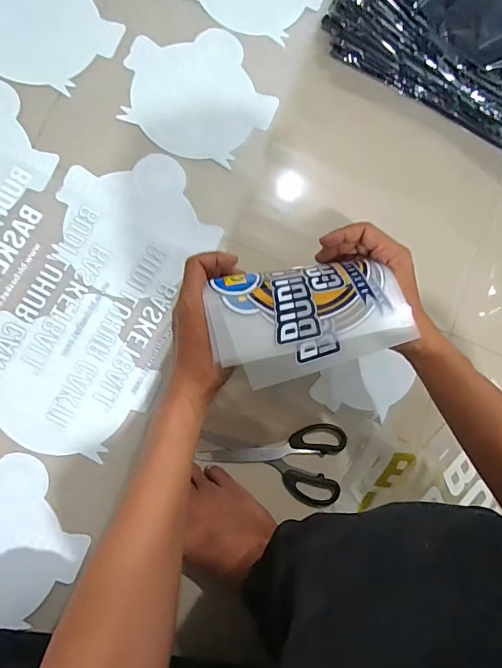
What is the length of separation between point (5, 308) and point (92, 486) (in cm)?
23.5

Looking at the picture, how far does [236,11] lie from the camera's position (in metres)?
0.615

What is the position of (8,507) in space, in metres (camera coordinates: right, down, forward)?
(-0.277, 0.199, 0.513)

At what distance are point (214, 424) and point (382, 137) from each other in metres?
0.466

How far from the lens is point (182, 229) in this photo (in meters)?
0.573

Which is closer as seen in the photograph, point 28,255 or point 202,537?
point 202,537

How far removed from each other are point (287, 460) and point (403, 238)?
0.365m

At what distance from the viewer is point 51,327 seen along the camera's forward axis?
540 mm

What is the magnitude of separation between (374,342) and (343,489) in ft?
0.776

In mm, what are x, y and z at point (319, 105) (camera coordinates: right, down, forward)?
(96, -321, 629)

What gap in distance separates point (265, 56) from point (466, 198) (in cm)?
35.0

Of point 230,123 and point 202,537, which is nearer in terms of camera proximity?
point 202,537

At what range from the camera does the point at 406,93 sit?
2.090 feet

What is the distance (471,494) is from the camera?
0.544 metres

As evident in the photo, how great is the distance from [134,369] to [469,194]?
0.534 m

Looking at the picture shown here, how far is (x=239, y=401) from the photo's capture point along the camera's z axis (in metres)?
0.561

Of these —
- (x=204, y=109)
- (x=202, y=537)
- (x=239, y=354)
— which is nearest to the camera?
(x=239, y=354)

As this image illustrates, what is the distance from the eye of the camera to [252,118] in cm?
60.1

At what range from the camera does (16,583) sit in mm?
500

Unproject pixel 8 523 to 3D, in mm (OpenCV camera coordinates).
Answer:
(-276, 216, 511)

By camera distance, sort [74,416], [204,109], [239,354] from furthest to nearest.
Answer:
[204,109], [74,416], [239,354]

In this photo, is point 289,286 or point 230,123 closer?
point 289,286

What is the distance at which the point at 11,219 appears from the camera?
544mm
